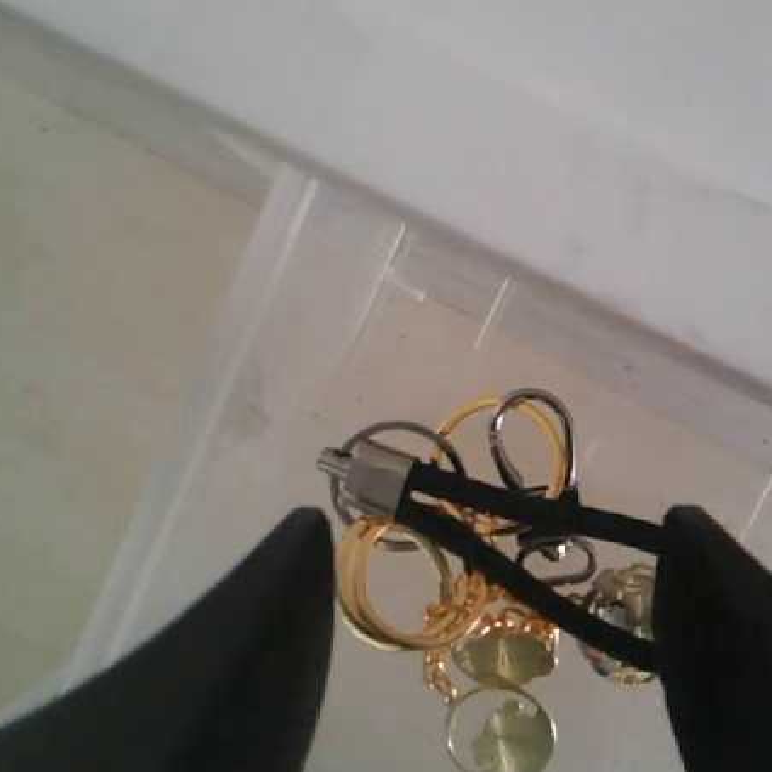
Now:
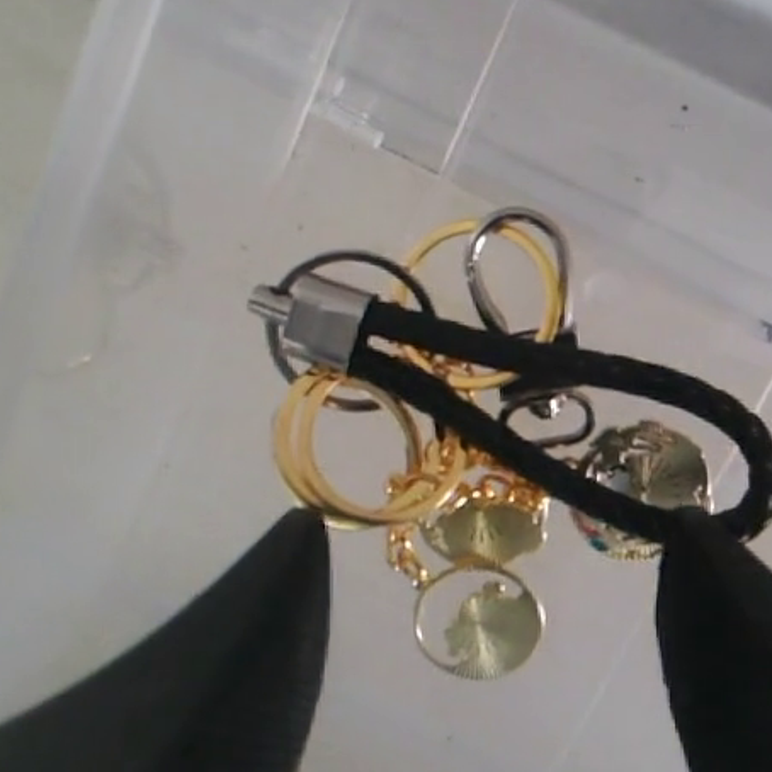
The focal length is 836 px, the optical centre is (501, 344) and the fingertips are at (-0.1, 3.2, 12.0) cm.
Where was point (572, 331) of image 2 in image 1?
[575, 490]
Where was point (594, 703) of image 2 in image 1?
out of view
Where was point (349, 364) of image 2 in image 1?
[395, 513]
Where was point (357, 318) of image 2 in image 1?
[403, 476]
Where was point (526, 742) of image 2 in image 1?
out of view
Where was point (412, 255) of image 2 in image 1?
[447, 423]
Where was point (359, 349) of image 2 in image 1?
[404, 501]
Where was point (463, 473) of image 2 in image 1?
[487, 605]
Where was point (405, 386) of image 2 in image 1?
[439, 532]
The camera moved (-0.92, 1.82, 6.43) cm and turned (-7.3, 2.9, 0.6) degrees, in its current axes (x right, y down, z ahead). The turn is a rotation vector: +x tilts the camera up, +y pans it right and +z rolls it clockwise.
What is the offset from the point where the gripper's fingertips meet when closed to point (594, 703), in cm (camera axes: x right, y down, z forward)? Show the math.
Same point in image 1: out of view, so can't triangulate
Depth by eye ~ 31.0 cm
Right of the camera = (x - centre x) * depth / focal length = (594 - 501) * 31.0 / 836 = 3.4 cm
Down from the camera = (y - centre y) * depth / focal length = (703 - 344) * 31.0 / 836 = 13.3 cm
Offset = (right, down, depth) - fingertips = (3.4, 13.3, 31.0) - (-0.1, 3.2, 12.0) = (3.5, 10.1, 19.0) cm
Is that point where the fingertips would close? no
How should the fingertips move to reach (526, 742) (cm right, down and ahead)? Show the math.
Same point in image 1: out of view, so can't triangulate
Depth by eye ~ 31.1 cm
Right of the camera ~ 0.9 cm
Down from the camera ~ 14.6 cm
Offset = (right, down, depth) - fingertips = (0.9, 14.6, 31.1) - (-0.1, 3.2, 12.0) = (1.0, 11.4, 19.1) cm
Is that point where the fingertips would close? no
